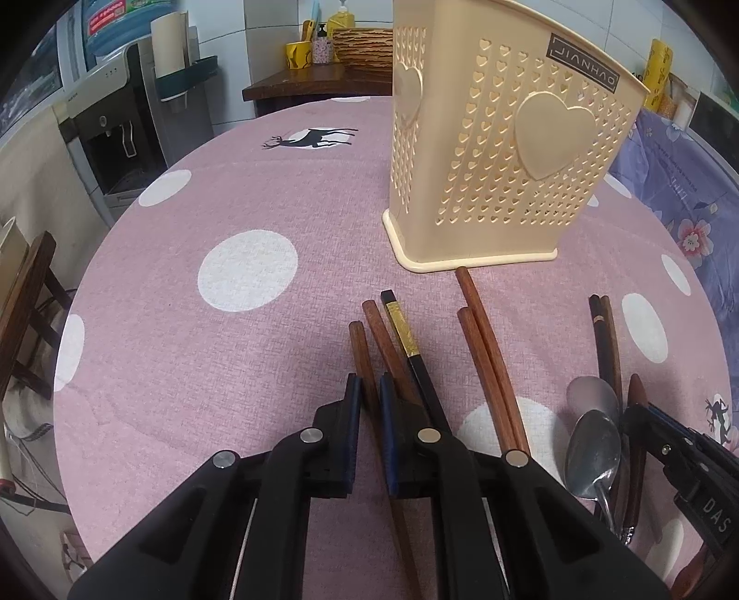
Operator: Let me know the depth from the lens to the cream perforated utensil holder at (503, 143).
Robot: 3.9 in.
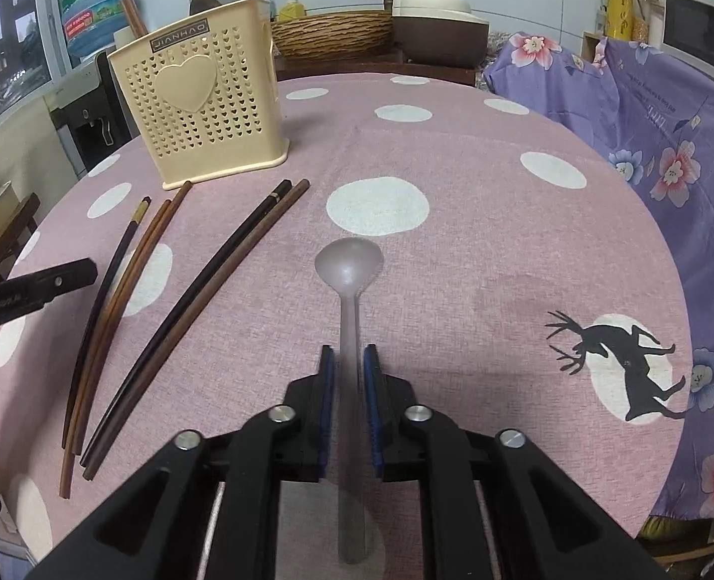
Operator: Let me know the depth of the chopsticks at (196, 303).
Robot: 6.1 in.
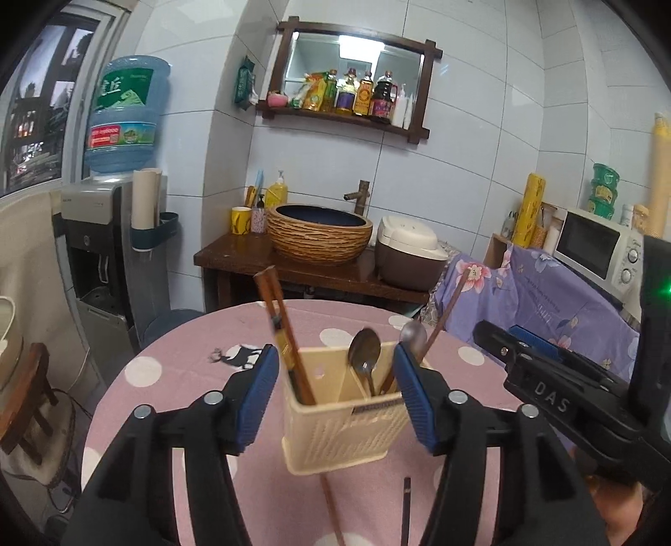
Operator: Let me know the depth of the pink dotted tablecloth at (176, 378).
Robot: 12.7 in.
